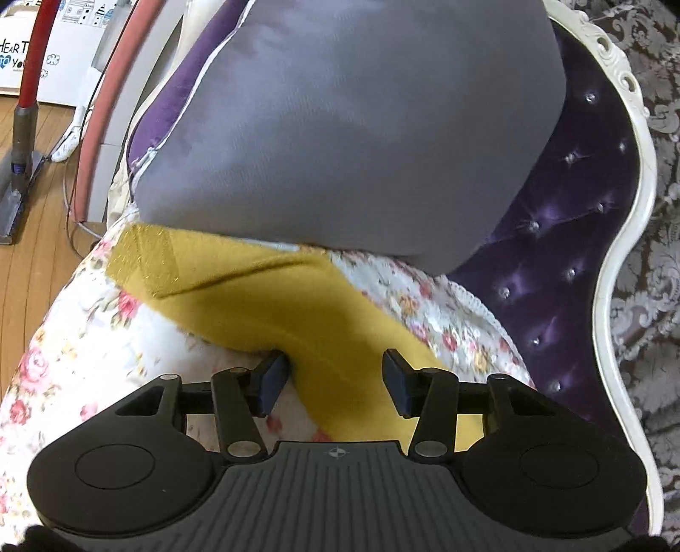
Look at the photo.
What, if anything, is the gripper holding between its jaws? Nothing; the jaws are empty.
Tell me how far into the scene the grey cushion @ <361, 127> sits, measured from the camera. around 15.7 centimetres
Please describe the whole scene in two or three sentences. A black gripper with open jaws faces a mustard-yellow cloth lying on white floral fabric, with a large grey cushion just beyond it. On the right is a tufted purple panel with a white ornate frame, in front of a damask-patterned surface. A wooden floor, a cable and a white box with printed lettering are visible at the upper left.
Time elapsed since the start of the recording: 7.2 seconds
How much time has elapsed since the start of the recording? The elapsed time is 7.2 seconds.
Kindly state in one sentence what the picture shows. The picture shows an open black gripper in front of a yellow cloth and a grey cushion on floral fabric, beside a tufted purple panel with a white frame.
